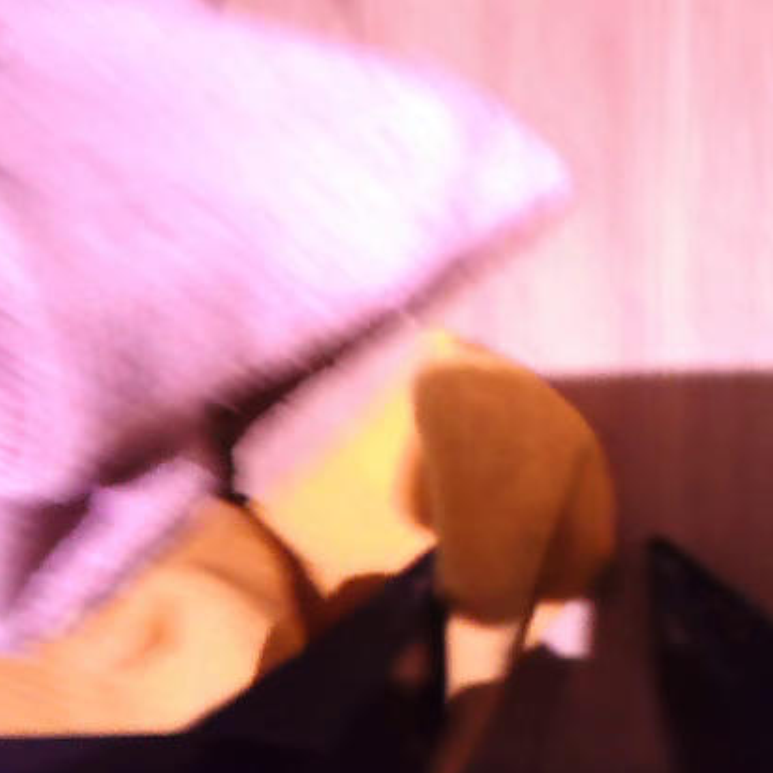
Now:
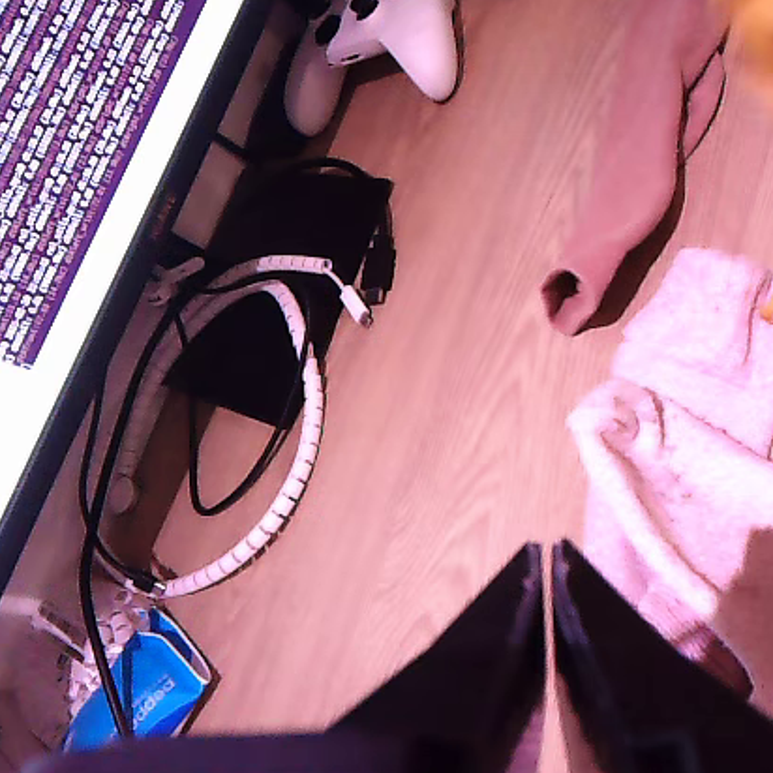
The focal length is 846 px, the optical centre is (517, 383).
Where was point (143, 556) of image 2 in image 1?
out of view
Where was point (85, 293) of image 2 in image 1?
out of view
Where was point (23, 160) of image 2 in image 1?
out of view
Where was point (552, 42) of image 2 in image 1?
out of view
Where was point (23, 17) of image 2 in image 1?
out of view
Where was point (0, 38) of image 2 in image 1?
out of view
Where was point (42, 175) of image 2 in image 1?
out of view
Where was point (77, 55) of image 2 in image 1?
out of view
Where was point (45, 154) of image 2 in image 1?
out of view
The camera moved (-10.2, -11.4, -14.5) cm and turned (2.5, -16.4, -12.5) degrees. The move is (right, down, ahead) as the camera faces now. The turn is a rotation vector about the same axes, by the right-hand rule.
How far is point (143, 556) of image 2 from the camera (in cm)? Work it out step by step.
In image 1: out of view, so can't triangulate
Estimated depth ≈ 58.7 cm
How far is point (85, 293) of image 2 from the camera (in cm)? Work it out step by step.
In image 1: out of view, so can't triangulate
Estimated depth ≈ 47.6 cm
